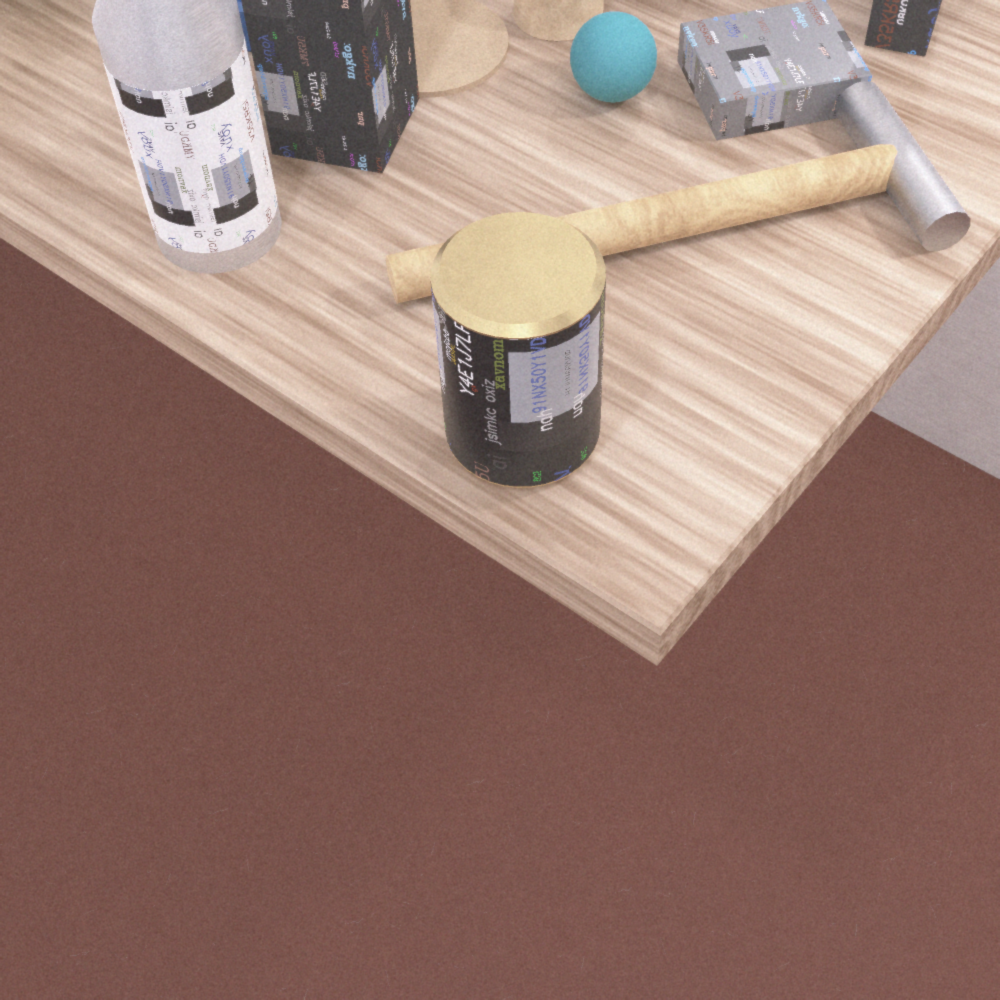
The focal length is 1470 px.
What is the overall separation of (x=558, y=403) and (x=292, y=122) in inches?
10.76

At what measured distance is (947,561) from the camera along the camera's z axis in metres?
1.692

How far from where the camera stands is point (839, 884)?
4.818 feet

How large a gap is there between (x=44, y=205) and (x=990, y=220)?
1.683ft

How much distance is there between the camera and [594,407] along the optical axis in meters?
0.663

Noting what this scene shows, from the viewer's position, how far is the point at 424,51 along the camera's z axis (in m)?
0.872

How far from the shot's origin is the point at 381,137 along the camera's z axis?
80.0 cm

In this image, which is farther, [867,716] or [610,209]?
[867,716]

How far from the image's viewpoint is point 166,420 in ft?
6.083

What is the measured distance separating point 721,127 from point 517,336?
0.285 metres

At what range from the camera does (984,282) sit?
1572mm

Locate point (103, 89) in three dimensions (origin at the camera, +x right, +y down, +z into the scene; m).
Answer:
(-0.235, -0.243, 0.867)

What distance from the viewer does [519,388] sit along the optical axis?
24.47 inches

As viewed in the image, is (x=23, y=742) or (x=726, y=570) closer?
(x=726, y=570)

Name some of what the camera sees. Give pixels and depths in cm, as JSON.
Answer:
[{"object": "ball", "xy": [613, 56], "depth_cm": 80.7}, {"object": "hammer", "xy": [765, 195], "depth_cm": 76.4}]

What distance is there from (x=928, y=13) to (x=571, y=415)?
0.374 meters

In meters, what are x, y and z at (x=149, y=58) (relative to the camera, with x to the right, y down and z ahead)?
(-0.159, -0.200, 0.664)
